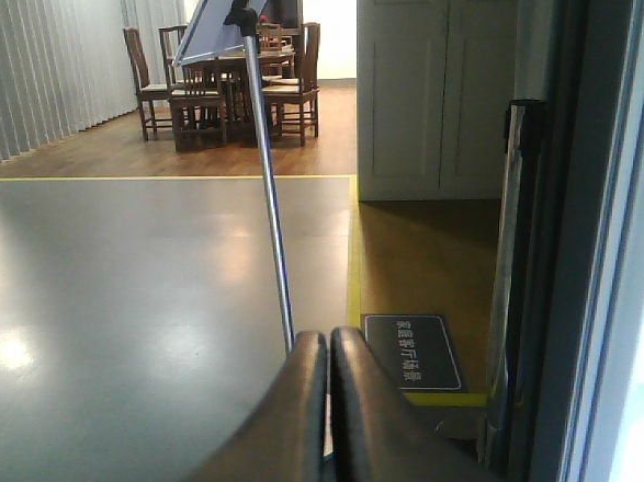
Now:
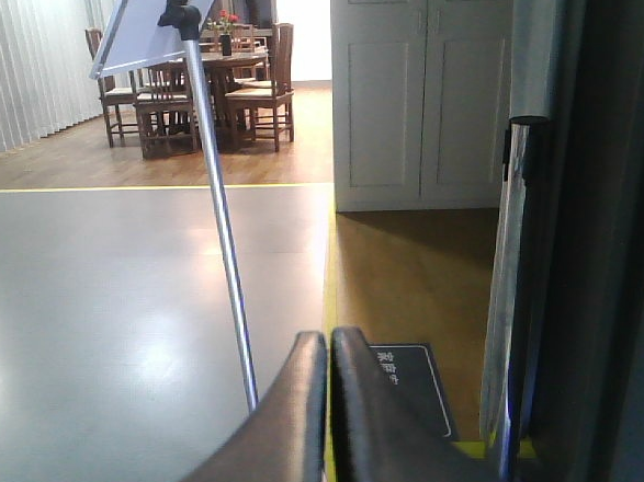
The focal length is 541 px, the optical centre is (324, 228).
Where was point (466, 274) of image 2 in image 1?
[480, 256]
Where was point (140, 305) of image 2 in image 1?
[181, 278]
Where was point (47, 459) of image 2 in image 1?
[108, 399]
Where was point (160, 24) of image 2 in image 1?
[226, 23]
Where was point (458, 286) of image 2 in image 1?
[472, 267]
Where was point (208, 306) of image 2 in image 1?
[241, 280]
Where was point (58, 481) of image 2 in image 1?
[119, 416]
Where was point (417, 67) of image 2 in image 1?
[438, 64]
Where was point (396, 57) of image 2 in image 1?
[418, 55]
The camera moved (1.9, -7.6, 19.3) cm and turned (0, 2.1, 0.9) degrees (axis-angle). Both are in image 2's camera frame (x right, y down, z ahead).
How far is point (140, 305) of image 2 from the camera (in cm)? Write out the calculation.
Match in image 1: (181, 278)
Lens distortion: small
Corrected for the turn = (181, 278) rotated by (0, -2.1, -0.9) degrees = (160, 281)
Parallax in y = 281 - 305 = -24 px
Pixels from centre = 281 - 228 = 53 px
Depth = (focal length * move down - pixels from centre * move ahead) / parallax = (541 * (-7.6) - 53 * 19.3) / (-24) = (-4111.6 - 1022.9) / (-24) = -5134.5 / (-24) = 213.9 cm
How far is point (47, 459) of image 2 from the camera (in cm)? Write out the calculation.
Match in image 1: (108, 399)
Lens distortion: small
Corrected for the turn = (108, 399) rotated by (0, -2.1, -0.9) degrees = (87, 405)
Parallax in y = 405 - 459 = -54 px
Pixels from centre = 405 - 228 = 177 px
Depth = (focal length * move down - pixels from centre * move ahead) / parallax = (541 * (-7.6) - 177 * 19.3) / (-54) = (-4111.6 - 3416.1) / (-54) = -7527.7 / (-54) = 139.4 cm
